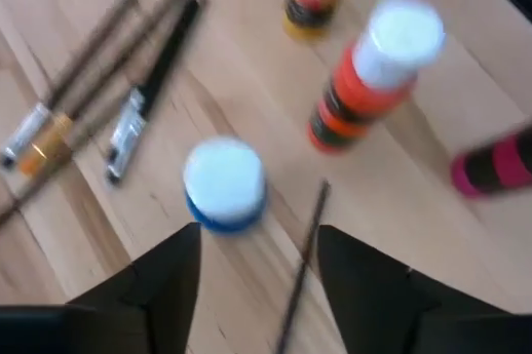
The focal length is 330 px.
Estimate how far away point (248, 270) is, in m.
0.203
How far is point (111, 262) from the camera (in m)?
0.205
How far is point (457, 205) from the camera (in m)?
0.210
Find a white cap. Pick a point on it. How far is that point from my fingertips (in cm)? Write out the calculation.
Where the fingertips would meet: pixel (262, 246), depth ~ 11.0 cm
White cap: pixel (401, 41), depth ~ 12.1 cm
Forward = object depth - fingertip depth = 12.1 - 11.0 = 1.1 cm
Right of the fingertips ~ 5.2 cm
Down from the fingertips ~ -7.3 cm
Straight-line distance = sqrt(forward**2 + right**2 + down**2) = sqrt(1.1**2 + 5.2**2 + (-7.3)**2) = 9.0 cm
